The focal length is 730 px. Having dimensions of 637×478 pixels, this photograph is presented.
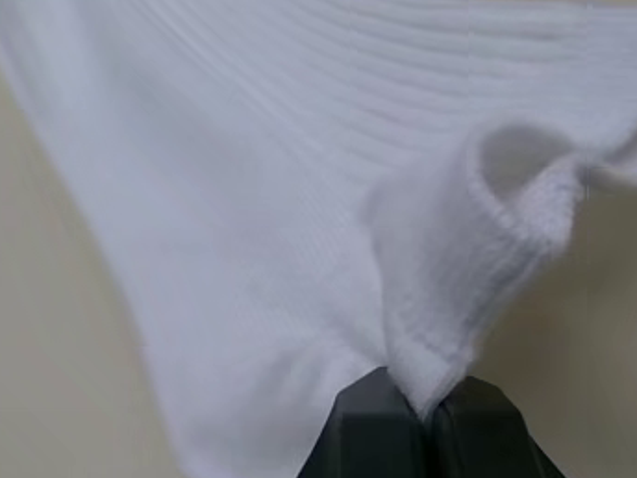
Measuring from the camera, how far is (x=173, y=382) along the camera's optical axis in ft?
0.397

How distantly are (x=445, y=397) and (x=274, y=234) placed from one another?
0.194ft

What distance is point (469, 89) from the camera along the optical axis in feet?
0.429

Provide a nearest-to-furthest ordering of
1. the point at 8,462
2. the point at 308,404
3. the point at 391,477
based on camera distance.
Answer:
the point at 391,477
the point at 308,404
the point at 8,462

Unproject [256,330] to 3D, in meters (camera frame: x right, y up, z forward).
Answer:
(-0.010, -0.015, 0.117)

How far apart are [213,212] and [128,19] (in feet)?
0.218

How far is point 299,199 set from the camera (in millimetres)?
132

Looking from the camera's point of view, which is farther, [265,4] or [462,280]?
[265,4]

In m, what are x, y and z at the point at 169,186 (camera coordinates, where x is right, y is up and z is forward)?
(-0.030, 0.010, 0.149)

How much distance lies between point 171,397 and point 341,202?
0.144 feet

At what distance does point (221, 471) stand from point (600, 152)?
0.072 meters

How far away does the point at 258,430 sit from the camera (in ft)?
0.350

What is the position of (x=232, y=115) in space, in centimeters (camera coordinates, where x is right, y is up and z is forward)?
(-1.7, 2.5, 15.2)

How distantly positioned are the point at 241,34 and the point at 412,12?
0.131 ft

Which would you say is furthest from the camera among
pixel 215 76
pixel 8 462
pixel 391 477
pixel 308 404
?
pixel 215 76

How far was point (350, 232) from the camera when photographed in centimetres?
12.2

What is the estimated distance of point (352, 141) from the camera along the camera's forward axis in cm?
13.6

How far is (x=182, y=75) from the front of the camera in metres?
0.164

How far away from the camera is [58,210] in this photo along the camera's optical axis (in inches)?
6.39

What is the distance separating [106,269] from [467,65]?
3.16 inches

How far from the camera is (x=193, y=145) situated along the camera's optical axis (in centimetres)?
15.2

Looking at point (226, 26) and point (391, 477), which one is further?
point (226, 26)
